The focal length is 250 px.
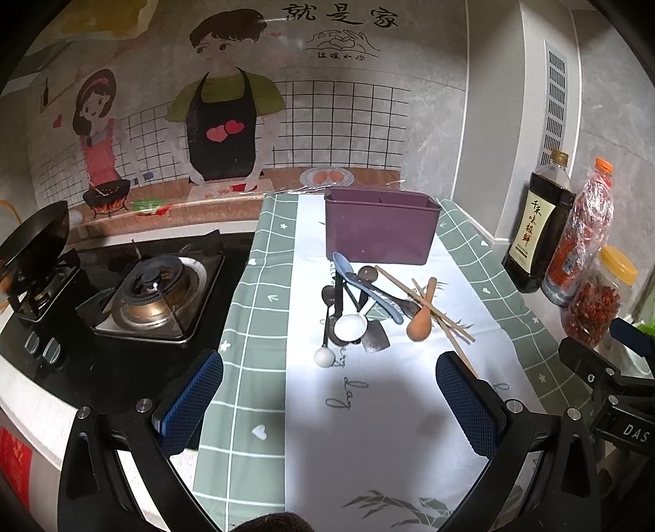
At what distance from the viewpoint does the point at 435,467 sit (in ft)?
0.541

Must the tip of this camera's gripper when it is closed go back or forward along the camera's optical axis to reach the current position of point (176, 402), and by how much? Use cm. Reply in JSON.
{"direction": "back", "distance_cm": 6.6}

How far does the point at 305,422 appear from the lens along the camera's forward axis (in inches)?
8.23

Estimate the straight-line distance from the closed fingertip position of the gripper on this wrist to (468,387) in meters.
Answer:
0.076

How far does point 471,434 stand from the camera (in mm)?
64

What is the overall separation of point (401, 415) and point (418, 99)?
1.866 ft

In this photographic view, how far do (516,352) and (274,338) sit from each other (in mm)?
323

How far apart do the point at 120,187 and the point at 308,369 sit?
0.657m

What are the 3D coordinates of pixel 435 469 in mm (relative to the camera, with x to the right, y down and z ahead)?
(97, 175, 164)

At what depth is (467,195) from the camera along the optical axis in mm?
494

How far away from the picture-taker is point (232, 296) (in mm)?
342

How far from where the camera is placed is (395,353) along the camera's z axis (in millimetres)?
277

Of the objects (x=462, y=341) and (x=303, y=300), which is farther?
(x=303, y=300)

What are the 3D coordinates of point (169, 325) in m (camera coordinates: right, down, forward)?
(-0.209, 0.065, 0.279)

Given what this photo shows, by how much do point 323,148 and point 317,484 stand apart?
551mm

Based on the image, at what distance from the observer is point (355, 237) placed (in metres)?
0.396

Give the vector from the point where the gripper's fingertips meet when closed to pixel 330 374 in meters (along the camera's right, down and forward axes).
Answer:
(0.002, 0.070, 0.124)

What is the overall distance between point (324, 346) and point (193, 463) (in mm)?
194

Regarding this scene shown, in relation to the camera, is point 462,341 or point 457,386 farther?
point 462,341

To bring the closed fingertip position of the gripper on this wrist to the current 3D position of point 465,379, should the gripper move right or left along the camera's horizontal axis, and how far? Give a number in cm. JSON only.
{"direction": "right", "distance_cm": 5.1}

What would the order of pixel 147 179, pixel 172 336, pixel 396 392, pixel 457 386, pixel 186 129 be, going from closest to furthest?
pixel 457 386 < pixel 396 392 < pixel 172 336 < pixel 186 129 < pixel 147 179

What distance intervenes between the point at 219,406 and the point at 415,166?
57.8 centimetres

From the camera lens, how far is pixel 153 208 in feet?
1.675

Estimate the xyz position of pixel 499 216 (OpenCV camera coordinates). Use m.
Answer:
(0.326, -0.114, 0.390)

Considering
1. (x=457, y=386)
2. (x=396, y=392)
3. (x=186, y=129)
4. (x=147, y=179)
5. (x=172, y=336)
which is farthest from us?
(x=147, y=179)

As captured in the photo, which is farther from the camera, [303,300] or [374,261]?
[374,261]

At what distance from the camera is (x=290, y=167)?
504 mm
